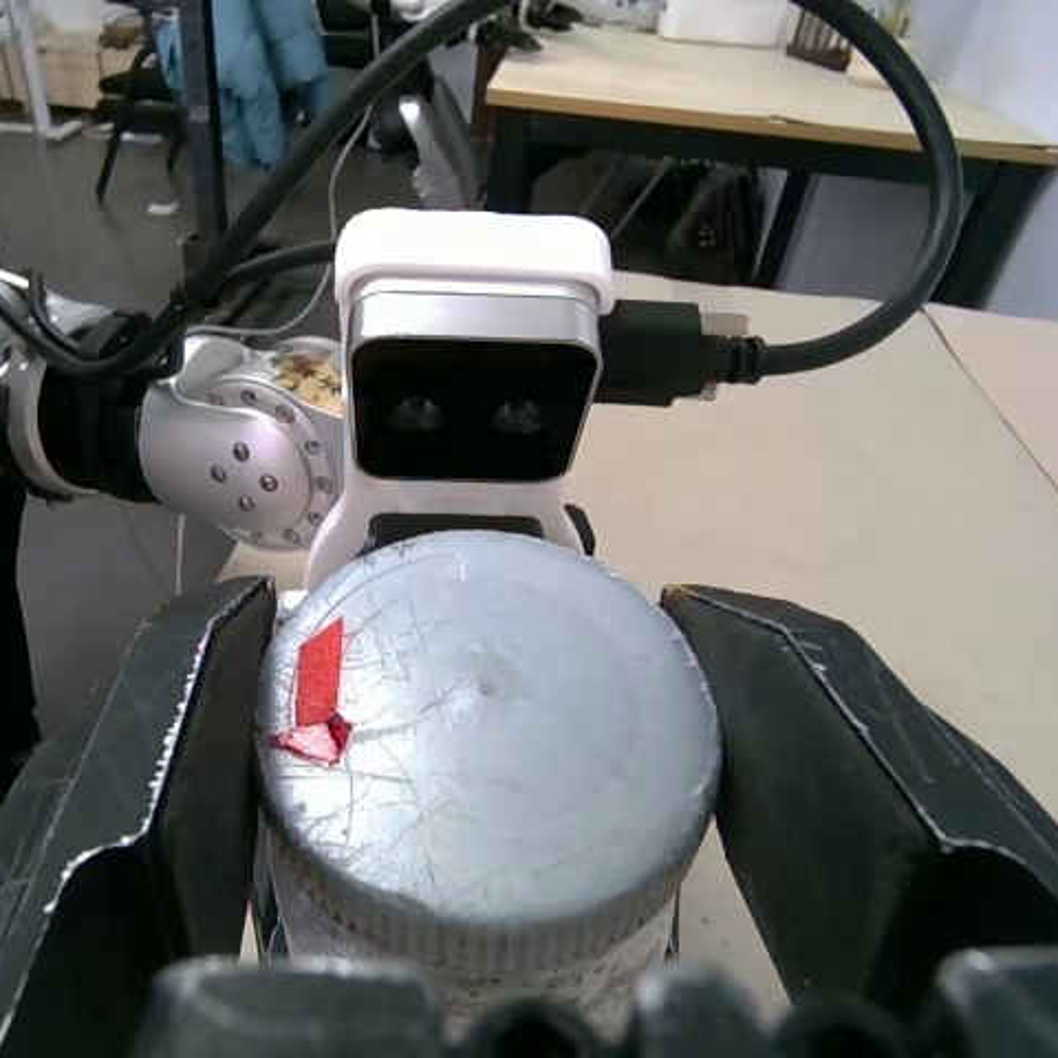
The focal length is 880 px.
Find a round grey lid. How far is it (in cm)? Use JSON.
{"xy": [497, 803], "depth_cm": 7.8}
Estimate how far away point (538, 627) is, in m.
0.09
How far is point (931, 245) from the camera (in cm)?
15.1
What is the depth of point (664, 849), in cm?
7.7
